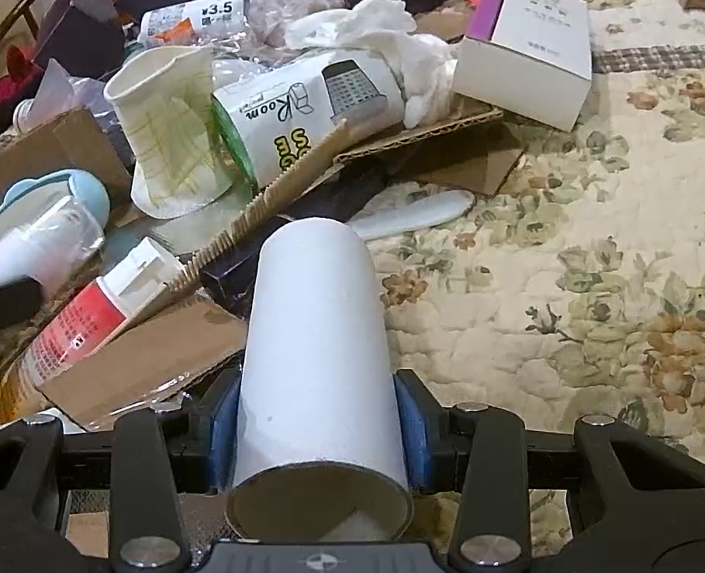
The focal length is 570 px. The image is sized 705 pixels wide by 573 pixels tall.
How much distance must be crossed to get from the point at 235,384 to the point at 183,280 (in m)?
0.100

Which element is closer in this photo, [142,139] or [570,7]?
[142,139]

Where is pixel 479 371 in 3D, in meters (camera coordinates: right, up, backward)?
(0.039, -0.027, -0.176)

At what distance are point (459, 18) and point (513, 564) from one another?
0.387 metres

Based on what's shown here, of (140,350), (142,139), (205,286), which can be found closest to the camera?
(140,350)

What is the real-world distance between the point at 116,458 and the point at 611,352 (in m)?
0.144

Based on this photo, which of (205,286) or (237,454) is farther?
(205,286)

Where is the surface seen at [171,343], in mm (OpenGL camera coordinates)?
(-60, -19, -186)

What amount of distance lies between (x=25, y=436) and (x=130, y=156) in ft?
0.806

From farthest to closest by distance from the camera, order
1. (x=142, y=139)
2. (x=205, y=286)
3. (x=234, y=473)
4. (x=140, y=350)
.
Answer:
1. (x=142, y=139)
2. (x=205, y=286)
3. (x=140, y=350)
4. (x=234, y=473)

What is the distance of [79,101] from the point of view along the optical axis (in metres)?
0.298

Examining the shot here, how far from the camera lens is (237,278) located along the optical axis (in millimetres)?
209

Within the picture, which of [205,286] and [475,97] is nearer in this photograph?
[205,286]

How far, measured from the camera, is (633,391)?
0.507ft

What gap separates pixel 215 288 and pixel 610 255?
14.3 centimetres

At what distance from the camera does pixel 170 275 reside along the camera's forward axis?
210mm

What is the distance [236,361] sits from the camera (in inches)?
6.49

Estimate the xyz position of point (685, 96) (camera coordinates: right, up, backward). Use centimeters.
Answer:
(16.8, 9.1, -24.6)

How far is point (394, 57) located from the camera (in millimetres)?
259

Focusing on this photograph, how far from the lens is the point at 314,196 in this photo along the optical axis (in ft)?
0.782

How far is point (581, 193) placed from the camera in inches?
8.68

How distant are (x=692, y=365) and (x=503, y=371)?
60 mm

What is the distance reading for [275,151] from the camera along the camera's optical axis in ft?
0.848
